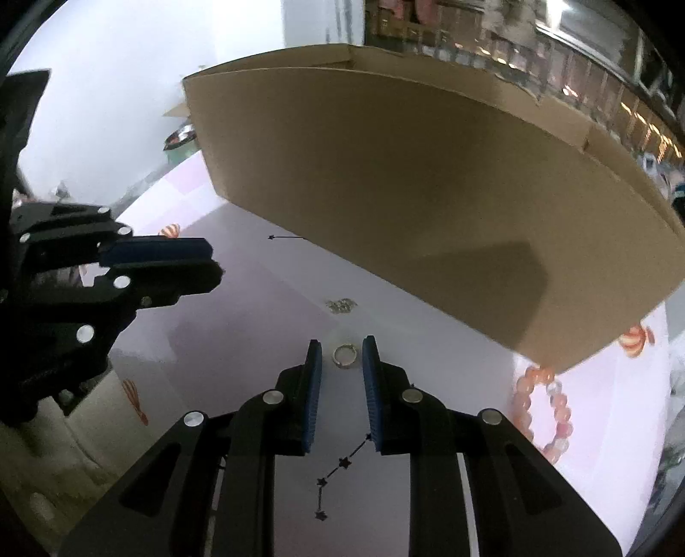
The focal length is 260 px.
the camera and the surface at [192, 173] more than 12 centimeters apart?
Yes.
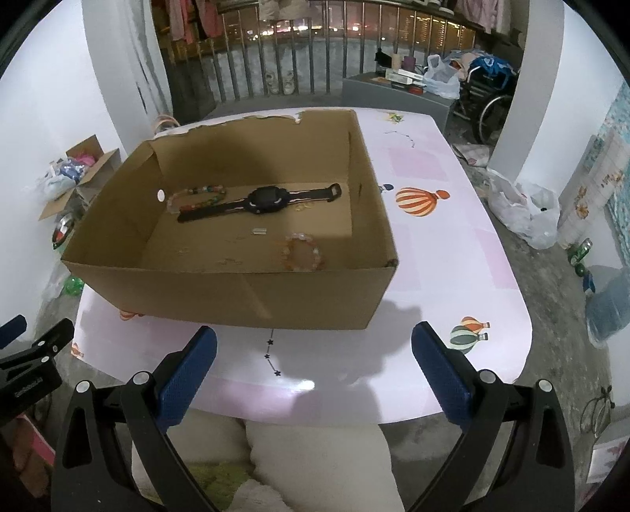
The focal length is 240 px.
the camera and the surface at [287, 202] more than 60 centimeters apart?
No.
